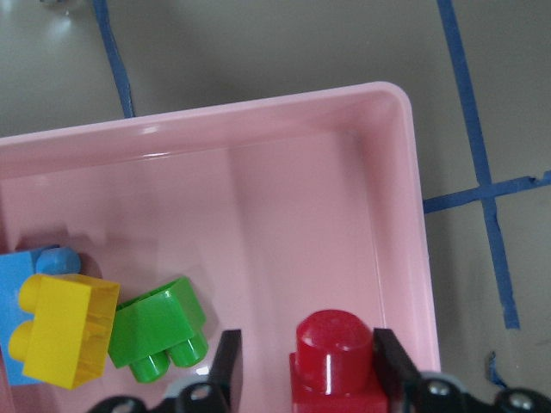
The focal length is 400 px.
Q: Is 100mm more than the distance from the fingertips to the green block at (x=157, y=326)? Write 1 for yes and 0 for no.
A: 0
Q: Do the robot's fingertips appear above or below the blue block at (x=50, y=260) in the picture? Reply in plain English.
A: The robot's fingertips appear below the blue block at (x=50, y=260) in the picture.
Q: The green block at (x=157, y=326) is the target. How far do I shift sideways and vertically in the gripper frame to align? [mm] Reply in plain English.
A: The gripper should go 94mm left and 35mm down.
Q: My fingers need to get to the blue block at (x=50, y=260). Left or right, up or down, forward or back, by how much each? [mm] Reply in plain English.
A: Estimate: 172mm left, 9mm up and 118mm forward.
